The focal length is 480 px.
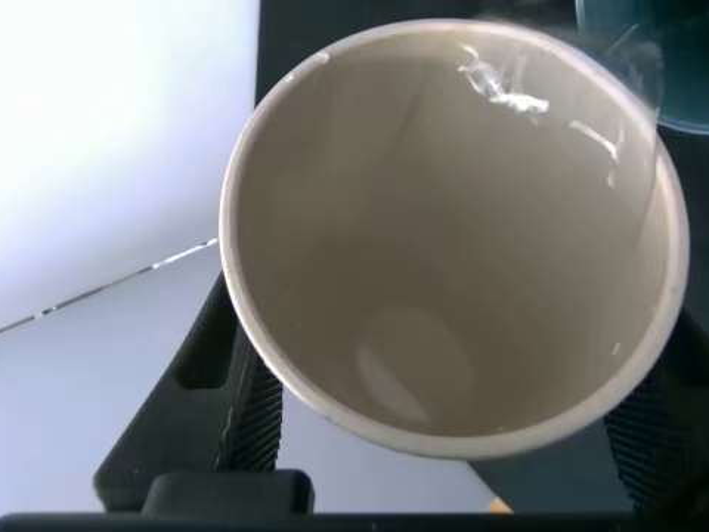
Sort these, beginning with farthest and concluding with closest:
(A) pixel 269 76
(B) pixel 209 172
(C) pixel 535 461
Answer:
(B) pixel 209 172 > (A) pixel 269 76 > (C) pixel 535 461

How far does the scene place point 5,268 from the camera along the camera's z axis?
46.7 cm

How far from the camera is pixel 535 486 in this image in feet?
1.227

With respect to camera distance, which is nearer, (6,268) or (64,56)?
(64,56)

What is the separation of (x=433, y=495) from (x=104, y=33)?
0.471m

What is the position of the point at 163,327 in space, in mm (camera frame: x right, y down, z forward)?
(-196, 63, 506)

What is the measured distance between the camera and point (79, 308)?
0.522 meters

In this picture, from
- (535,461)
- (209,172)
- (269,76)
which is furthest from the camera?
(209,172)

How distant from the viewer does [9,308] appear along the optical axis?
0.499 meters

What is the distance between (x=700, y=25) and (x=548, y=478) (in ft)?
1.035

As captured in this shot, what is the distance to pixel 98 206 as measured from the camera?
46.8cm

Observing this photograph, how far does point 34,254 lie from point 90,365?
118 mm

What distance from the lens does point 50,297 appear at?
20.23 inches

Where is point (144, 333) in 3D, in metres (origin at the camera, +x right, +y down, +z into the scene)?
(-0.214, 0.069, 0.503)

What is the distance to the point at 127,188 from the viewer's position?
470mm

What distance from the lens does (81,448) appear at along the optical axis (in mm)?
442

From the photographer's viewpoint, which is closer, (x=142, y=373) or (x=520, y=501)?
(x=520, y=501)

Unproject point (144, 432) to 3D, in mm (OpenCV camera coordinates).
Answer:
(-32, 25, 74)

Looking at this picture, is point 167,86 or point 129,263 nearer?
point 167,86

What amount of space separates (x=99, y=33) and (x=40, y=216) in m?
0.180

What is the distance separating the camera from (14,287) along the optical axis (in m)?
0.485

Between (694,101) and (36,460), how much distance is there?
1.747 feet

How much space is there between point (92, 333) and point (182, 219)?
14.7cm
